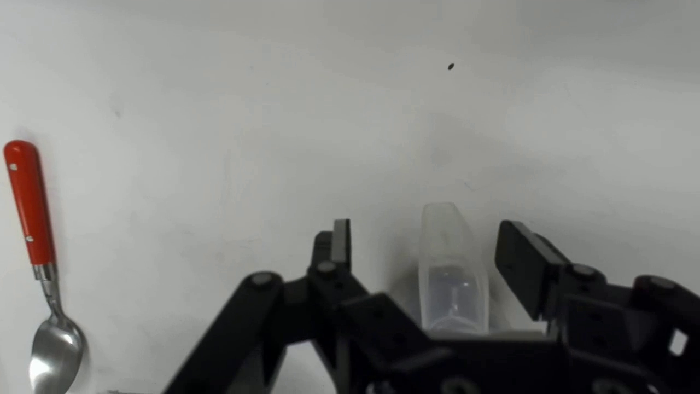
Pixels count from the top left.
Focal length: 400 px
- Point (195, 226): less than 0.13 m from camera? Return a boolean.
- False
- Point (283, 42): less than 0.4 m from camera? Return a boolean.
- True
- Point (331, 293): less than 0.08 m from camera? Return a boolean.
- False
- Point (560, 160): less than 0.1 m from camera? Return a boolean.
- False
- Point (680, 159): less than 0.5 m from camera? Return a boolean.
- True
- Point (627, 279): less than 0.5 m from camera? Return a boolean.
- True
